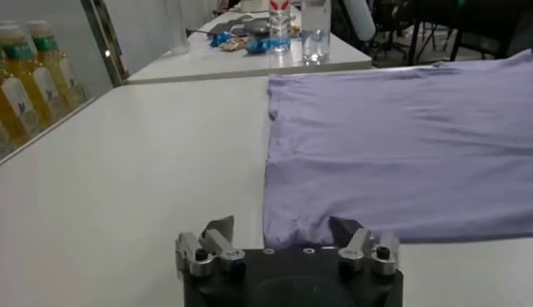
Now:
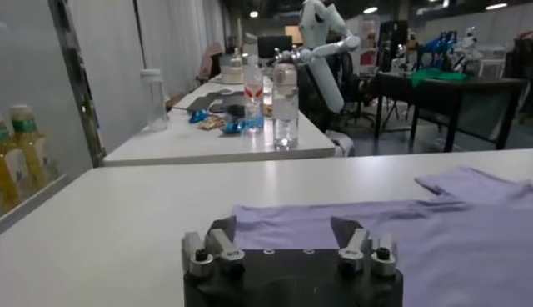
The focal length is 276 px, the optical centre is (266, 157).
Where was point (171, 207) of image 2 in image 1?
[201, 114]
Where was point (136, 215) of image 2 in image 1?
[166, 121]
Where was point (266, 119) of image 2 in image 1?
[292, 40]
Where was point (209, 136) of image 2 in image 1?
[233, 56]
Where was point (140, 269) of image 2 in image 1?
[175, 163]
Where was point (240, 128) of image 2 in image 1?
[265, 46]
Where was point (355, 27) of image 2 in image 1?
out of view
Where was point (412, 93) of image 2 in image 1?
[456, 15]
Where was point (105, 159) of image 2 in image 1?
[129, 79]
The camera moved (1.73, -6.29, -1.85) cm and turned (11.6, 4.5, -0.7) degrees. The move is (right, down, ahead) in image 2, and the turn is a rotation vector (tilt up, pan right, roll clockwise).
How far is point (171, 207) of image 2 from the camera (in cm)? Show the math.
Match in image 1: (201, 114)
Lens distortion: small
With the camera's turn undone = (201, 114) rotated by (-11.6, -4.5, 0.7) degrees = (179, 169)
Parallax in y = 169 - 207 = -38 px
Pixels from centre = 169 - 157 = 12 px
Depth = (focal length × move down - pixels from centre × move ahead) / parallax = (276 × (-6.29) - 12 × (-1.85)) / (-38) = (-1736.04 - (-22.2)) / (-38) = -1713.84 / (-38) = 45.1 cm
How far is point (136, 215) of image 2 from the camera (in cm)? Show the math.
Match in image 1: (166, 121)
Lens distortion: small
With the camera's turn undone = (166, 121) rotated by (-11.6, -4.5, 0.7) degrees = (142, 176)
Parallax in y = 176 - 215 = -39 px
Pixels from centre = 176 - 157 = 19 px
Depth = (focal length × move down - pixels from centre × move ahead) / parallax = (276 × (-6.29) - 19 × (-1.85)) / (-39) = (-1736.04 - (-35.15)) / (-39) = -1700.89 / (-39) = 43.6 cm
